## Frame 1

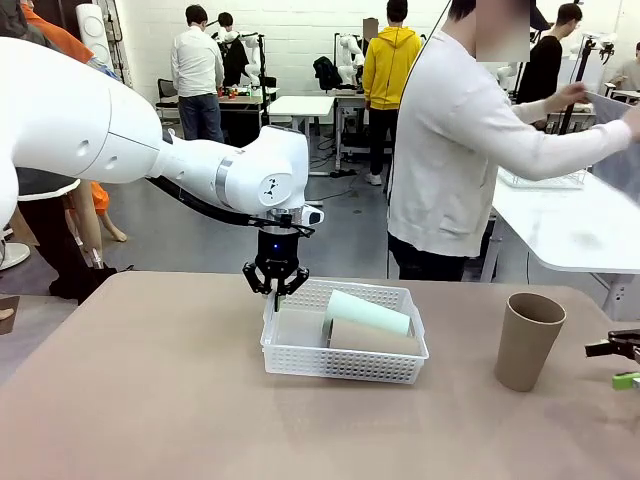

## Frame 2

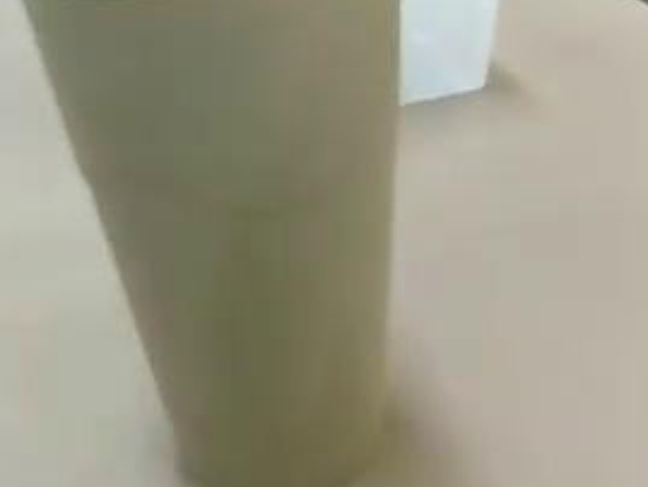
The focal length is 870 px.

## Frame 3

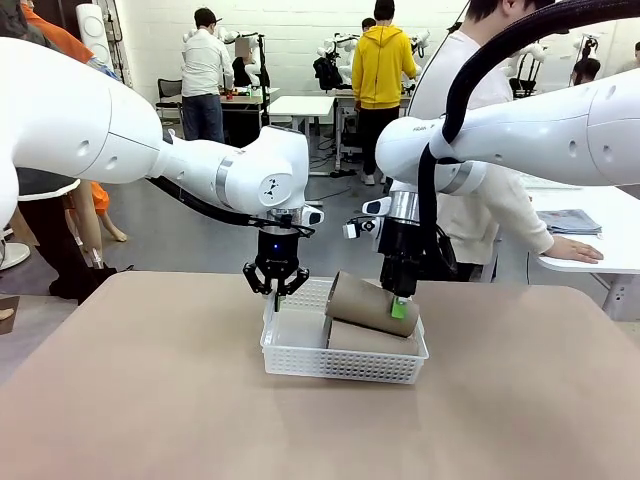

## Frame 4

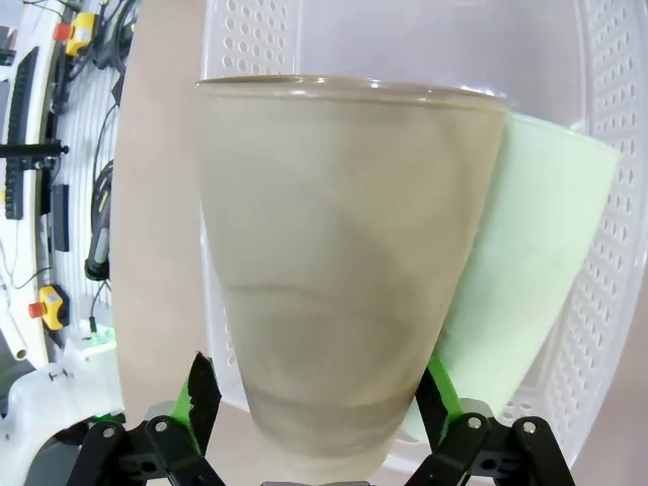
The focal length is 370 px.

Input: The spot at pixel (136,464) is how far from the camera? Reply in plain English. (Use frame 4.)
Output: Somewhere near 88 millimetres.
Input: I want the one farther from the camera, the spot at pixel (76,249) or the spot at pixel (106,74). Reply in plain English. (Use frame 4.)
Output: The spot at pixel (76,249), it's more distant.
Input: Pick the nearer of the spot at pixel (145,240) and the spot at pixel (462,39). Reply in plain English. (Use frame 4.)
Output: Looks like the spot at pixel (462,39).
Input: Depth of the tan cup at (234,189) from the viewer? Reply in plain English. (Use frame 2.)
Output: It's roughly 178 millimetres from the lens.
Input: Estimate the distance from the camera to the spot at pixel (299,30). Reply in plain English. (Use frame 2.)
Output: 162 millimetres from the camera.
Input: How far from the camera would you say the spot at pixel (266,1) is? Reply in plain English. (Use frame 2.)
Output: Maybe 155 millimetres.
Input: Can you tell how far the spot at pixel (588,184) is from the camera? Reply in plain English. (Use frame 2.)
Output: 380 millimetres from the camera.
